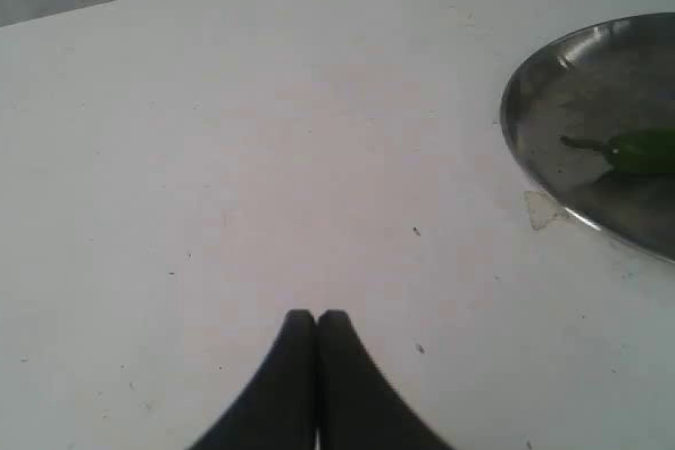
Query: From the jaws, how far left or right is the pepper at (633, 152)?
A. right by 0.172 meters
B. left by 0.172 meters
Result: A
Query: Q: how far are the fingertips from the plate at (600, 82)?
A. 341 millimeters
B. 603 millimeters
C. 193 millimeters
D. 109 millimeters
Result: A
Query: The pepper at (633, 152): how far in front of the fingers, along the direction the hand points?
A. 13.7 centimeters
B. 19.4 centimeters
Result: B
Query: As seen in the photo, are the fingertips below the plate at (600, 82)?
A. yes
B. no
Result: A
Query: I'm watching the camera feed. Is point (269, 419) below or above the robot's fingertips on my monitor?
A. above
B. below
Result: B
